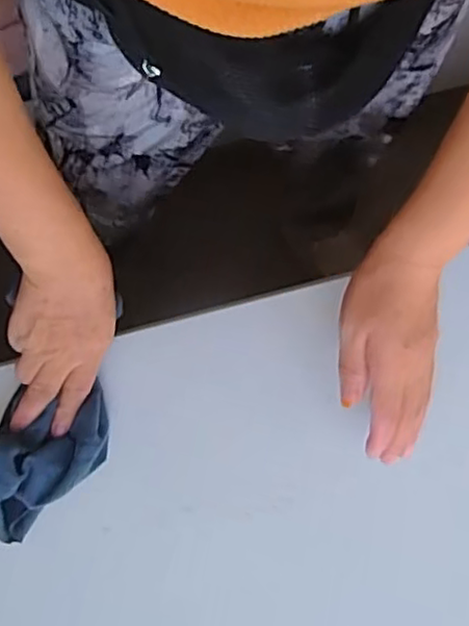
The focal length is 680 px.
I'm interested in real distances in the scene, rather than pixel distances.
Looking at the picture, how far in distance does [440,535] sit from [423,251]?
478mm

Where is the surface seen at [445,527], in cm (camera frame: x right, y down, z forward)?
(23.9, 24.4, 81.4)

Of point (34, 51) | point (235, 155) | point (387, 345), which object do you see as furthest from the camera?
point (235, 155)

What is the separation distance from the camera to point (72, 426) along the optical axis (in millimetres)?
525

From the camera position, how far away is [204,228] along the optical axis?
1.141m

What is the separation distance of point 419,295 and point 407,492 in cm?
44.2

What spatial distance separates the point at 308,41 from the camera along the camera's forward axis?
1.421 feet

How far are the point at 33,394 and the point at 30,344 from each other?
1.72 inches

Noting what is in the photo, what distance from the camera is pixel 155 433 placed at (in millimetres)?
877

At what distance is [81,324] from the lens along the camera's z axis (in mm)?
493

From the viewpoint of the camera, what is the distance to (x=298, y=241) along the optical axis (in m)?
1.167

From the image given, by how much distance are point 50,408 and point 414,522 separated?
1.604ft

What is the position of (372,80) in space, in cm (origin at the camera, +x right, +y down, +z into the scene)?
(9.2, -15.7, 46.5)

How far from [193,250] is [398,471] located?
1.599 ft

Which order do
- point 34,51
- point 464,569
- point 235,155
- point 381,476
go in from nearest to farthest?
1. point 34,51
2. point 464,569
3. point 381,476
4. point 235,155

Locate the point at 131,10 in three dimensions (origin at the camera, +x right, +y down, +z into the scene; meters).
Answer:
(-0.065, -0.188, 0.415)

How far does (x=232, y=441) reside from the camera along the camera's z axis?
0.886m

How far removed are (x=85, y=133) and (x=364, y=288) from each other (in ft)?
1.062

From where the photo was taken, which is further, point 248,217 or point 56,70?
point 248,217

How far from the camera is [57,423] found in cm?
52.3

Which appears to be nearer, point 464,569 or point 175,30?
point 175,30

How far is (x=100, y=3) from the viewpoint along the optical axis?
415 mm

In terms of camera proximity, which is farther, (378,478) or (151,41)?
(378,478)
